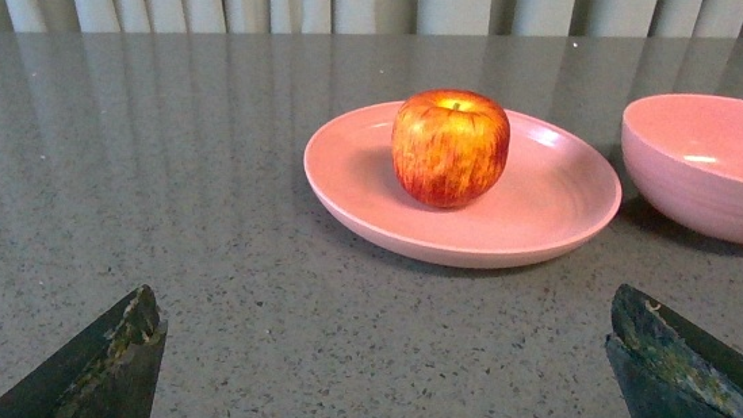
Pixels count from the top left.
The fingertips would draw level with the round red-and-yellow streaked apple after a forward move of 19 cm.
The distance from the fingertips to the bowl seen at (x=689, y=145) is 37 cm.
Compared with the jaws, the plate seen at (x=558, y=192) is off to the right.
Taken left-right from the claw, the round red-and-yellow streaked apple is located 6 cm to the right.
Moving straight along its axis, the tool tip reaches the level of the plate seen at (x=558, y=192) after 22 cm.
